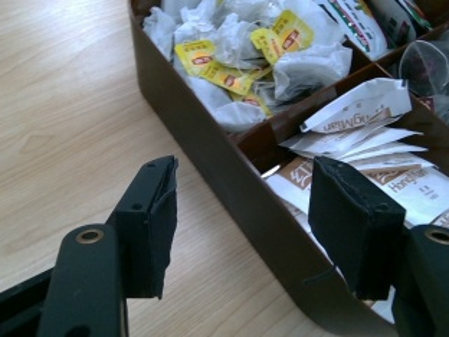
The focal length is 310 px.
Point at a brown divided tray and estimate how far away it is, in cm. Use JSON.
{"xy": [229, 156], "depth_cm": 15.3}
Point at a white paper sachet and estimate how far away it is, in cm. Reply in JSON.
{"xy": [377, 101], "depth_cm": 17.9}
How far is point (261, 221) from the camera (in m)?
0.16
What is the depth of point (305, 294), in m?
0.16
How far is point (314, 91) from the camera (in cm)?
20.9
